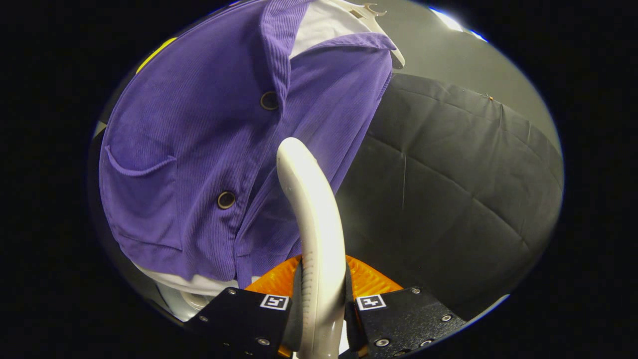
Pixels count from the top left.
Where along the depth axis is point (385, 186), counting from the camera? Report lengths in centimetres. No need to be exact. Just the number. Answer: 60
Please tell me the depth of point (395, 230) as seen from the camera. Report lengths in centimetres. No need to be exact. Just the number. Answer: 53
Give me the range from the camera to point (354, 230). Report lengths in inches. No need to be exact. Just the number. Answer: 24
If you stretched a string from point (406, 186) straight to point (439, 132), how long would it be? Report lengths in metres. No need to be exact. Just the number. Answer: 0.30
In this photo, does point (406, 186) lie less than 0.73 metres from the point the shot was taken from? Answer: Yes.
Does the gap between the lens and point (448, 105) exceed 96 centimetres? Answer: No.
